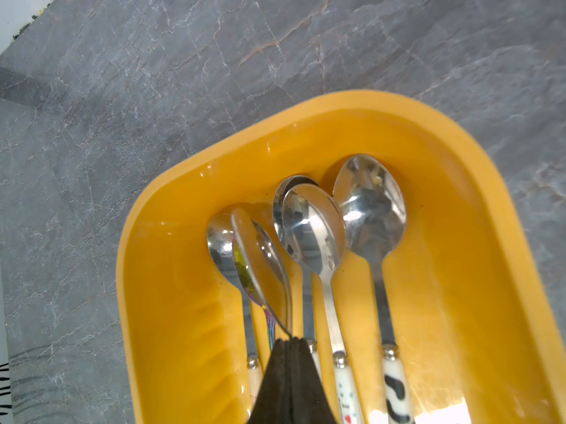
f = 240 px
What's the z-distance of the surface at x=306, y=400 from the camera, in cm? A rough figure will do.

6 cm

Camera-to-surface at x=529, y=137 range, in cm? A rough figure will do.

11 cm

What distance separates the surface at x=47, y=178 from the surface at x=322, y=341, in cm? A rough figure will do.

34 cm

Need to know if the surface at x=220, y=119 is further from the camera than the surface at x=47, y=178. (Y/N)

N

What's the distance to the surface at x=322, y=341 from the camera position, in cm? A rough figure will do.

14 cm

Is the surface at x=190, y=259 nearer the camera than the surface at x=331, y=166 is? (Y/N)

N

